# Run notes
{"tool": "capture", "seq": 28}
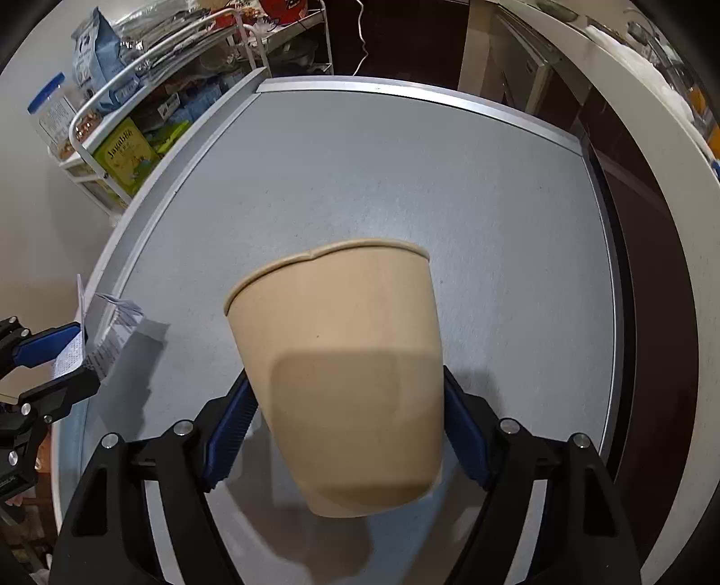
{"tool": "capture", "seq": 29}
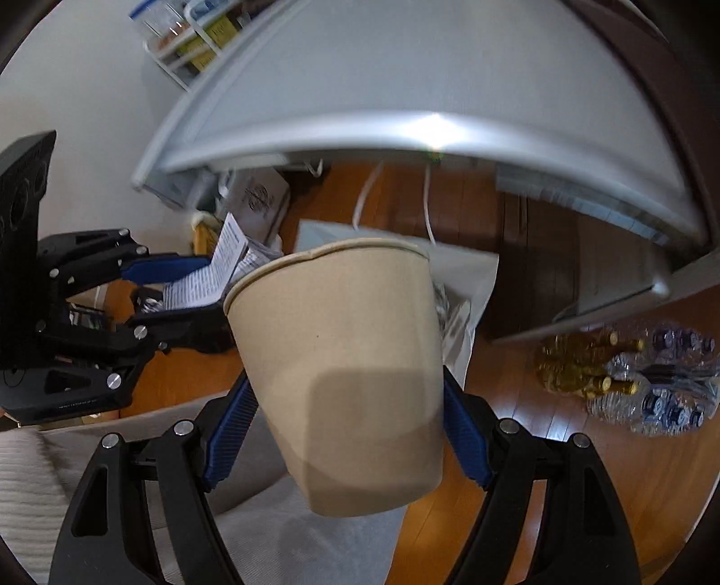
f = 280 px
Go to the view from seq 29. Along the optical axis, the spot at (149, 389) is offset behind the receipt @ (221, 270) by 95 centimeters.
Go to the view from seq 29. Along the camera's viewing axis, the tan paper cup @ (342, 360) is 8 centimeters out.
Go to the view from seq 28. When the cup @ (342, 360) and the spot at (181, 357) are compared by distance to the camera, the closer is the cup @ (342, 360).
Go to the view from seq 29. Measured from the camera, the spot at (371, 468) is 7 centimeters away.
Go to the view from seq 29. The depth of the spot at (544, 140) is 8 centimeters.
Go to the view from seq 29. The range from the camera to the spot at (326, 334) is 8 centimeters.
